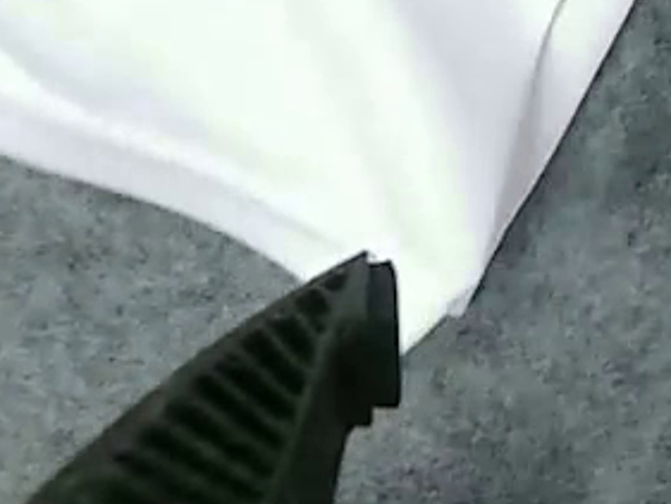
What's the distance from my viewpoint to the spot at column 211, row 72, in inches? 6.7 inches.
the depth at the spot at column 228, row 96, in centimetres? 17.1 centimetres.
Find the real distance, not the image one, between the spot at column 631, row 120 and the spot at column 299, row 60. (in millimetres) 54 millimetres.
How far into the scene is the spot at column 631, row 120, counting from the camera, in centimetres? 16.9 centimetres.
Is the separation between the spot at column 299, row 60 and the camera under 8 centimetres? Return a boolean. False
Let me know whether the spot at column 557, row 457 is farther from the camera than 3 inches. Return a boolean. True
